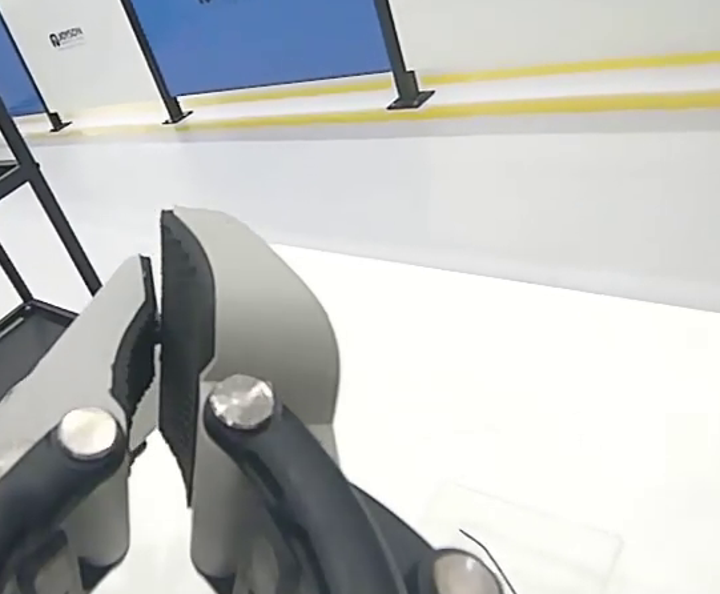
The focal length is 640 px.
**Question:** Tell me how far into the scene the spot at pixel <345, 436> sits, measured from the camera. I need it in m. Return JSON.
**Answer:** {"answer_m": 0.51}

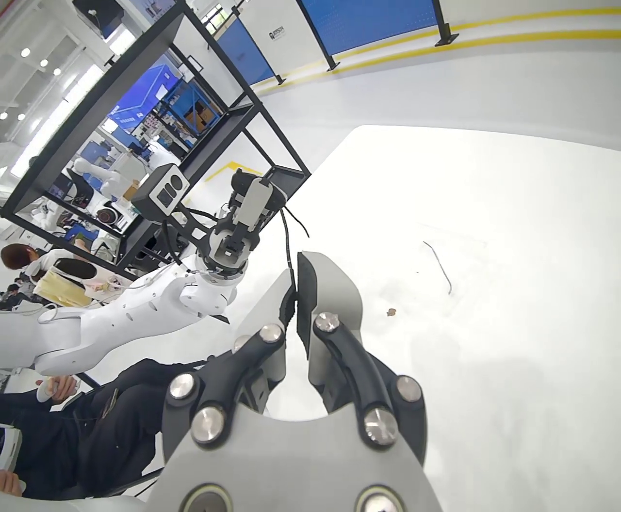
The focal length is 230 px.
**Question:** Tell me how far into the scene the spot at pixel <265, 276> sits, measured from the camera. I need it in m. Return JSON.
**Answer:** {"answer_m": 0.54}

